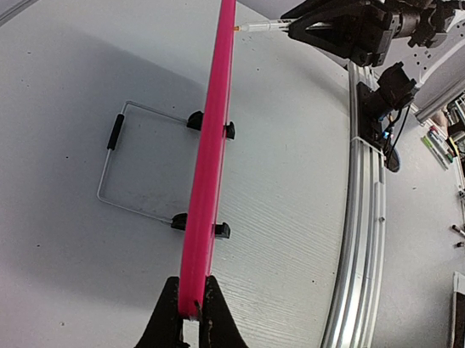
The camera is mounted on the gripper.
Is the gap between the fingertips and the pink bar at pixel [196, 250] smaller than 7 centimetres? Yes
